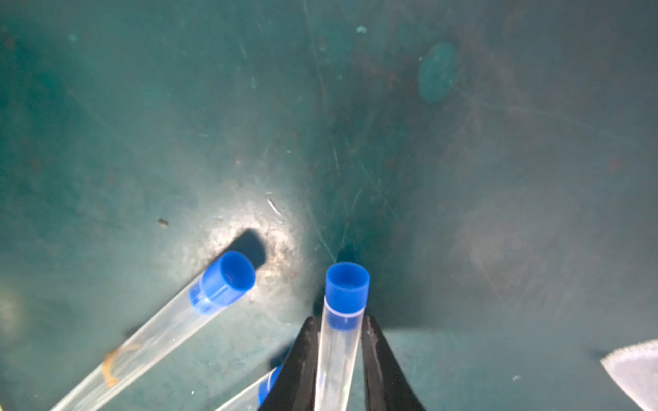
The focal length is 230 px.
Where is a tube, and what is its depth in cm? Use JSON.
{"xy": [227, 278], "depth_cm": 8.1}
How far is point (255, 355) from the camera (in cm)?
10.6
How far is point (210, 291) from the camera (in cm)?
8.3
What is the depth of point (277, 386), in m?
0.068
